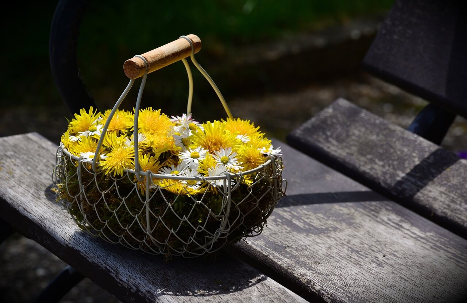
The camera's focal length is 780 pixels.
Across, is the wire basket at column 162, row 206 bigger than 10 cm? yes
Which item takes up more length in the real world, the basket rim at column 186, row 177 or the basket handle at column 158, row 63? the basket rim
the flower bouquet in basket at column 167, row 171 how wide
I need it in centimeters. 21 cm
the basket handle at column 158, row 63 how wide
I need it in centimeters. 11 cm
